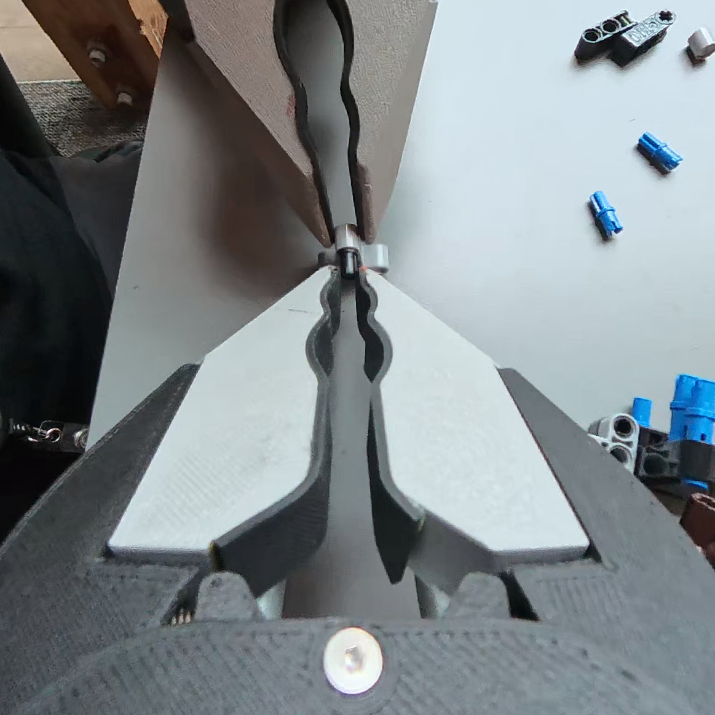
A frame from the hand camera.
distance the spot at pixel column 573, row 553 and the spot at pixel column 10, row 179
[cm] 29.1 cm
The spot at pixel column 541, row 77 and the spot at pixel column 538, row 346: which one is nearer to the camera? the spot at pixel column 538, row 346
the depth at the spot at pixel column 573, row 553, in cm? 6.7 cm
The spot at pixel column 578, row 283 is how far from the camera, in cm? 16.1 cm
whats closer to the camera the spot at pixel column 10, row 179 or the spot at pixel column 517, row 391 the spot at pixel column 517, row 391
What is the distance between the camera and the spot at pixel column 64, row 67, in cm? 106.5 cm
